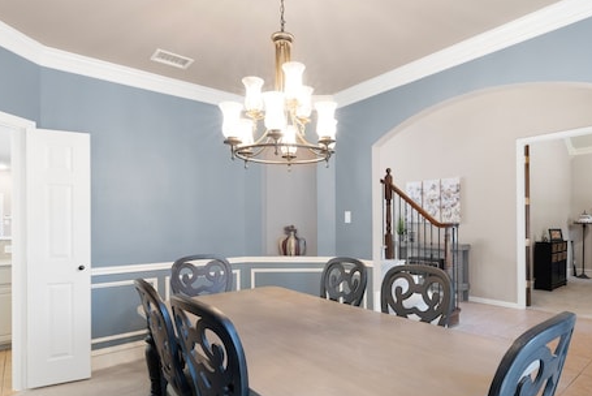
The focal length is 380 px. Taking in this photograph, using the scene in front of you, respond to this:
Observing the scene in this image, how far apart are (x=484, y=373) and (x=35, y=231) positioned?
335 centimetres

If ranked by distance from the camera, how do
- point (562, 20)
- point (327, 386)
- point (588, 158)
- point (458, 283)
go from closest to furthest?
point (327, 386) < point (562, 20) < point (458, 283) < point (588, 158)

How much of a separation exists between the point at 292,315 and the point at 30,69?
292 cm

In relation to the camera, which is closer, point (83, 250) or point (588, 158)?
point (83, 250)

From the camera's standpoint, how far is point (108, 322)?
356 centimetres

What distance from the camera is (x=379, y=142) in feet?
12.1

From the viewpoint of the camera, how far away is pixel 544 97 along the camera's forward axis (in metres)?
4.86

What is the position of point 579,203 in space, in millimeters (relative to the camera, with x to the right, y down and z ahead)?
(6266, 123, 7671)

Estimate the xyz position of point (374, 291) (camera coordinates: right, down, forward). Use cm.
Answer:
(79, 93, 364)

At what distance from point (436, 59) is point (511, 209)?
10.1 feet

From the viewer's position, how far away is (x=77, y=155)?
3370 mm

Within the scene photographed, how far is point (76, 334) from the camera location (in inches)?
128

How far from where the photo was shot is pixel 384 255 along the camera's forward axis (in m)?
3.99

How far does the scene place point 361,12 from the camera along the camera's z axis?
2553 millimetres

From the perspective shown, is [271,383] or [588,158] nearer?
[271,383]

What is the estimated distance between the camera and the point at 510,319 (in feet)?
14.3

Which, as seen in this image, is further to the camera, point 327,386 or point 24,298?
point 24,298

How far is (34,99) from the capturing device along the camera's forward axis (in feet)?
11.0

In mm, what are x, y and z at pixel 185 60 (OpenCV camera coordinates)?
(-922, -1159, 3458)

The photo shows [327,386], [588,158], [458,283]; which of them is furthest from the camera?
[588,158]

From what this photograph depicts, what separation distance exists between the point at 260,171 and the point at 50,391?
2.71 meters

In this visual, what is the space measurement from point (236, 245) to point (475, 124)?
162 inches

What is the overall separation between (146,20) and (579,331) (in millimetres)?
5063
